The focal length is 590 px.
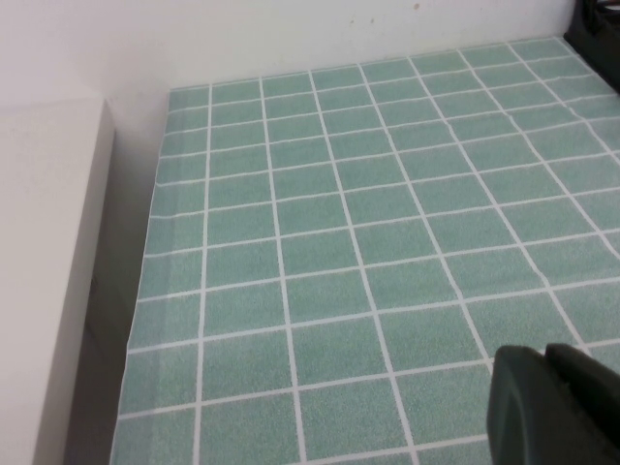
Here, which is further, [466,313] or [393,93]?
[393,93]

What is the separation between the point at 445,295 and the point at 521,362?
0.780 ft

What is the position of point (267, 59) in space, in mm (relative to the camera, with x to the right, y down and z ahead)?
(-43, -172, 569)

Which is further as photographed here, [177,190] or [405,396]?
[177,190]

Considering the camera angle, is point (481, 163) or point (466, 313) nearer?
point (466, 313)

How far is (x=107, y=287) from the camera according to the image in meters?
0.664

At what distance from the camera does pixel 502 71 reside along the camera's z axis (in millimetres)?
551

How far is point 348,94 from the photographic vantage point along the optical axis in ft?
1.787

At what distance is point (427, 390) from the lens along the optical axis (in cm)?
29.0

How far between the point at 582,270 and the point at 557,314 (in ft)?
0.133

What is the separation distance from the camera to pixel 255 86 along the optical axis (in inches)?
22.56

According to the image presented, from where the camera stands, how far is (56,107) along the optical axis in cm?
55.8

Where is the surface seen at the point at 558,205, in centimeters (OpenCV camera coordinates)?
(16.2, -2.1, 39.0)

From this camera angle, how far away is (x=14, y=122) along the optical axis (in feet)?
1.769

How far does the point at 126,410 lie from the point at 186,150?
0.253 meters

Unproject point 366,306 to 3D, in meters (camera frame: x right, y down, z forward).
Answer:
(0.031, 0.039, 0.339)

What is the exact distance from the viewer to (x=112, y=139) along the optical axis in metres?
0.576

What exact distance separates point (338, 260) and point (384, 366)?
8.9cm

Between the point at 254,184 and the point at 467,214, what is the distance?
0.159m

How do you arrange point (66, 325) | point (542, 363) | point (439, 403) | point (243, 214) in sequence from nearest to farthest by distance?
point (542, 363)
point (439, 403)
point (66, 325)
point (243, 214)

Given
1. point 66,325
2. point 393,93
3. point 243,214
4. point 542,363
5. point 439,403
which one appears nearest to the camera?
point 542,363

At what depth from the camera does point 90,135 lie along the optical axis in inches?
20.22

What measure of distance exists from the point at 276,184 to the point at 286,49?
7.28 inches
